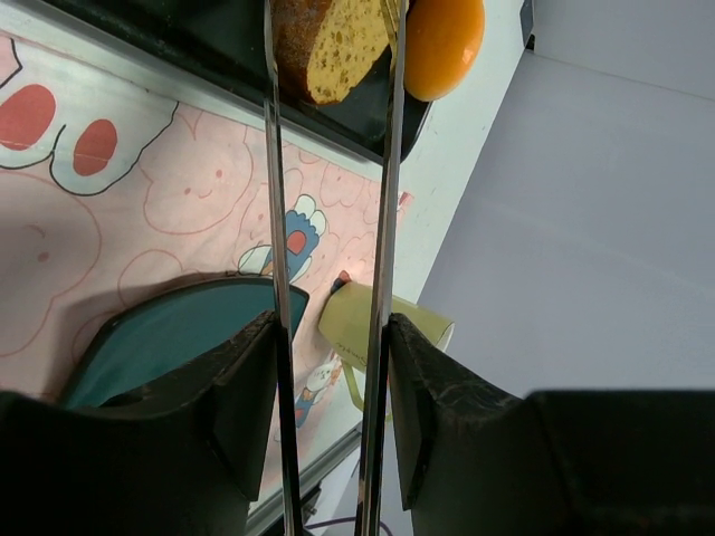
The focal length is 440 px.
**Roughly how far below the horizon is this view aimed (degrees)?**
21 deg

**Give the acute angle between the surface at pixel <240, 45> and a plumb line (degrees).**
88 deg

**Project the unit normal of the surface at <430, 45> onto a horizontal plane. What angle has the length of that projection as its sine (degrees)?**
74 deg

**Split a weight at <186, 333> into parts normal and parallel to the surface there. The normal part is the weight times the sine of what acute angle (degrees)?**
88 deg

